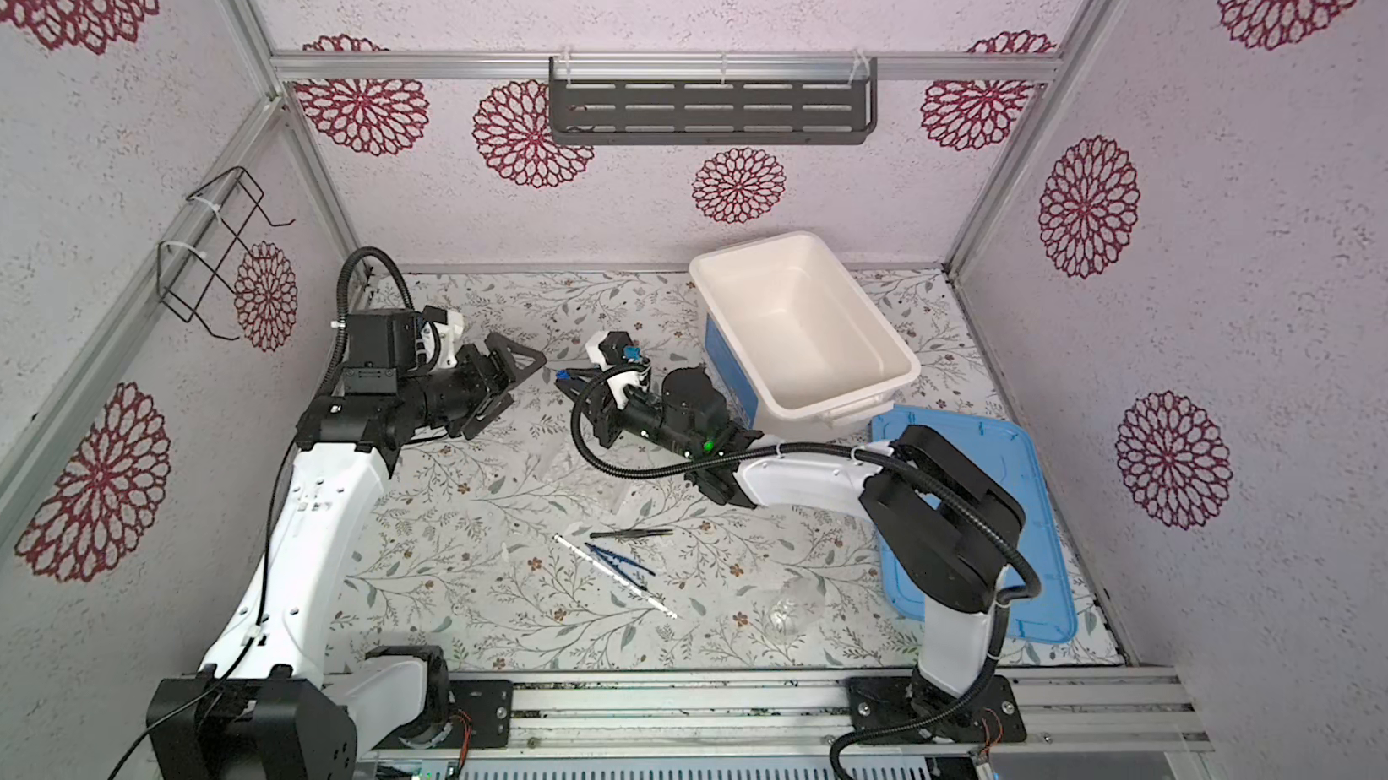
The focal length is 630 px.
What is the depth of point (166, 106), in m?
0.761
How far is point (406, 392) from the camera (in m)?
0.626
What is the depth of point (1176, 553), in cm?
78.7
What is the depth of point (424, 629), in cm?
82.1
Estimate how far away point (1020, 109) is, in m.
1.027
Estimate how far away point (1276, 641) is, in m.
0.665
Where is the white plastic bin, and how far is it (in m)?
(803, 351), 1.117 m
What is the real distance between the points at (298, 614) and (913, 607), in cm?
74.5
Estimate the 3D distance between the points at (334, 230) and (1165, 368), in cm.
131.1
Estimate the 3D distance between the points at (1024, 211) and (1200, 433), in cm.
46.9
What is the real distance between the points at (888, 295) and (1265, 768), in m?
0.775
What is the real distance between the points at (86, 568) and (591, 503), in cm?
57.9
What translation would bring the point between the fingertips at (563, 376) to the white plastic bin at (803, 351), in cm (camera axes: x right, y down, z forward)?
39.5, -2.1, 29.5
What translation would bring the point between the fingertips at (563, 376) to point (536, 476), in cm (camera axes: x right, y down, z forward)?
-5.6, 16.4, 13.7
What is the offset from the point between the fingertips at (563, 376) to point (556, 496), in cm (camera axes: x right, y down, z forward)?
-2.2, 18.8, 11.3
